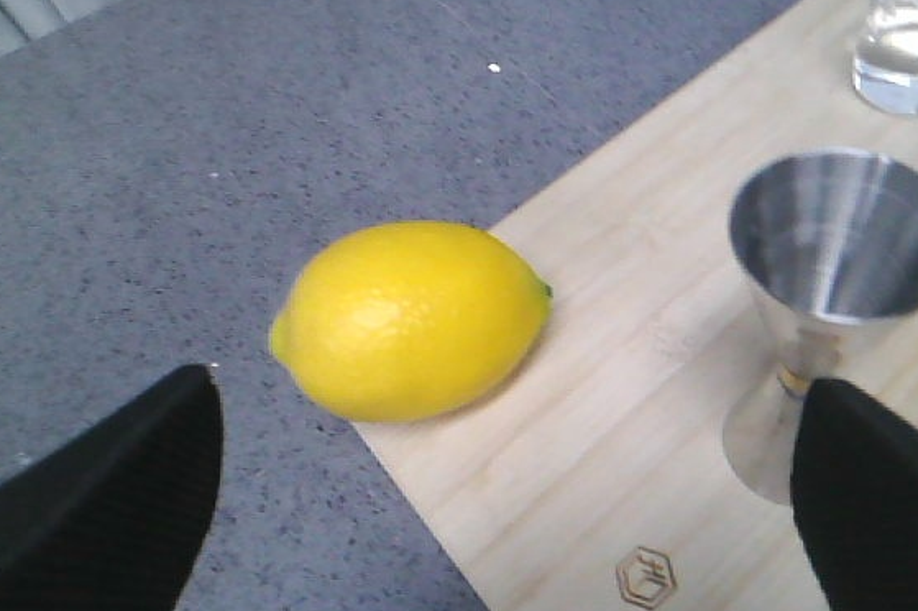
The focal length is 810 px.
In the camera view, which way is the lemon from the jigger: left or right?
=> left
Would the fingertips stop short of the jigger with the gripper advancing 3.7 centimetres? Reply YES or NO.
=> YES
